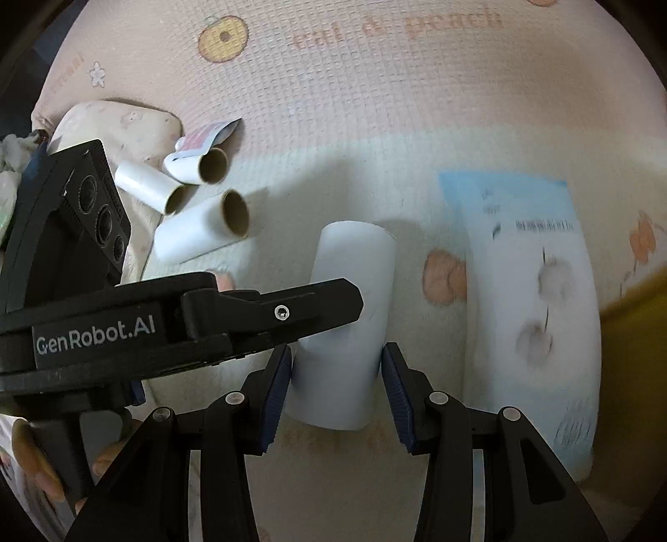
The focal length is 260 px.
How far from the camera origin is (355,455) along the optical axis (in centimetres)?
14.8

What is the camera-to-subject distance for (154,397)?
0.206 meters

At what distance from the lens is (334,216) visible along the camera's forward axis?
0.214 m

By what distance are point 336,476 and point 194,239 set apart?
0.752 ft

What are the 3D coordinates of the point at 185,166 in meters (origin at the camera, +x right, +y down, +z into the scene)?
(-0.169, -0.130, 0.238)

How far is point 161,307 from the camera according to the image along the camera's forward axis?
65 millimetres

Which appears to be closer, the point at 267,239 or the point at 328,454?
the point at 328,454

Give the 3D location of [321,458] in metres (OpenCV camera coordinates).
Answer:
(-0.008, 0.130, 0.154)

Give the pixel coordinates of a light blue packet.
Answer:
(529, 292)

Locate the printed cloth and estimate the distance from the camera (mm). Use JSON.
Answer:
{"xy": [375, 105], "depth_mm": 215}

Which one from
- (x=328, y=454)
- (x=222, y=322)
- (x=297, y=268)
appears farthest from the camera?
(x=297, y=268)

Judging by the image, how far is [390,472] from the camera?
0.135 metres

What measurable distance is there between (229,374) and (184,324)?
0.150 m

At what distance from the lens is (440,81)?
0.190 meters

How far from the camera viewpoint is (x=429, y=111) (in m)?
0.204

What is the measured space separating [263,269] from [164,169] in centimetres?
20.8

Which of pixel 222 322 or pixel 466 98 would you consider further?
pixel 466 98

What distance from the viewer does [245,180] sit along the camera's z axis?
0.253 meters

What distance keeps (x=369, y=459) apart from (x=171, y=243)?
0.249 metres
